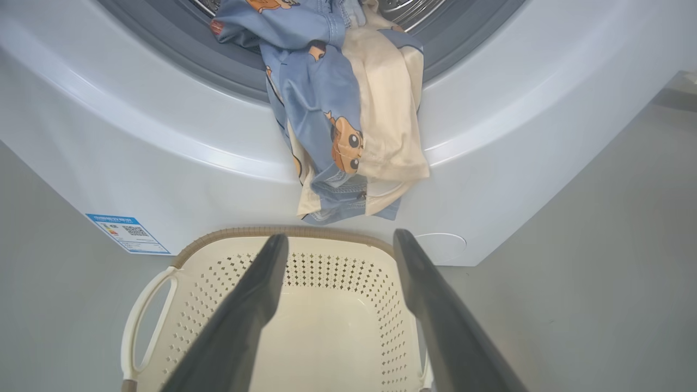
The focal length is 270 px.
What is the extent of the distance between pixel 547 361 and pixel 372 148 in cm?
43.6

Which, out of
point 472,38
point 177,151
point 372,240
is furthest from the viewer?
point 372,240

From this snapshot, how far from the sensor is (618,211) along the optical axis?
1.910ft

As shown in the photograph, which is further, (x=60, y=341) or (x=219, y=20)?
(x=60, y=341)

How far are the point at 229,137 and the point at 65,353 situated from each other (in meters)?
0.394

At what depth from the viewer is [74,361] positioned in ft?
1.092

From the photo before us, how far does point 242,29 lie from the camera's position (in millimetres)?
217

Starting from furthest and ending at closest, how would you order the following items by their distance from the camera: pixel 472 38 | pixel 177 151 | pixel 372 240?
pixel 372 240 > pixel 177 151 > pixel 472 38

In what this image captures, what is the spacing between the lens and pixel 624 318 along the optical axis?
1.385ft

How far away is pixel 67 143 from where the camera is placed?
23.5 centimetres

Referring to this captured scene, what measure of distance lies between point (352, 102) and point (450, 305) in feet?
0.495

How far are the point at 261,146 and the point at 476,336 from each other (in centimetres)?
24.7

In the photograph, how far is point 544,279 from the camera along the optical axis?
0.462 metres

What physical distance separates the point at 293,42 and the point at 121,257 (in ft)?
1.499

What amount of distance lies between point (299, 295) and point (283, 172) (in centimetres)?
22.1

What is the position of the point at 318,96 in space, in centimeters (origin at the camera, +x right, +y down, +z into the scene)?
(-2.0, -6.5, 18.8)

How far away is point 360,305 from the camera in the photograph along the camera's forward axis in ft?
1.330

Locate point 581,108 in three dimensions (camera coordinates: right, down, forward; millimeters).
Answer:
(194, -66, 214)

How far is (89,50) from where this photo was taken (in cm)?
19.1

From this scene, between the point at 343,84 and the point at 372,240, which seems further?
the point at 372,240

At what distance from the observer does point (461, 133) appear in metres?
0.246

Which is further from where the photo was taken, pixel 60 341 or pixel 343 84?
pixel 60 341

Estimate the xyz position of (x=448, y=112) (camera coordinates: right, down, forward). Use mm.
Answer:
(90, -67, 236)
